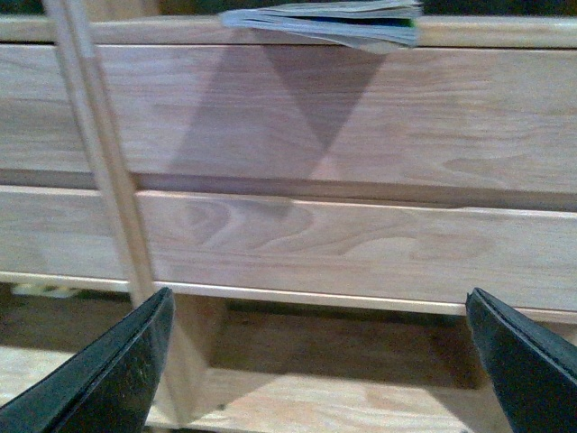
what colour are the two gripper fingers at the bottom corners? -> They're black or very dark grey.
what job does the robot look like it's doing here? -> It's probably picking up or putting away something at a wooden storage unit, though one frame doesn't make it certain.
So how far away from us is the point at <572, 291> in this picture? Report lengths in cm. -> approximately 43.9 centimeters
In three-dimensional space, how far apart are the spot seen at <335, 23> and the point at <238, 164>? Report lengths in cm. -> approximately 17.6 centimeters
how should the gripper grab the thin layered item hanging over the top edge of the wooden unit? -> Pinch the overhanging edge gently and lift it so the layers stay together.
